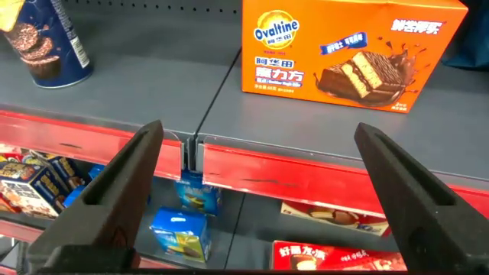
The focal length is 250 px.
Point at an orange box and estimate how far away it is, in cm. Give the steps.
Location: (351, 50)
Edge pixels: (241, 56), (441, 56)
Span in pixels = 441 - 241 = 200 px
Actual span ~ 17.6 cm
Depth = focal length * actual span / span in pixels = 250 * 17.6 / 200 = 22.0 cm
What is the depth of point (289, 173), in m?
0.23
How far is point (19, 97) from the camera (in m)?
0.28
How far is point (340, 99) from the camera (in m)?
0.26
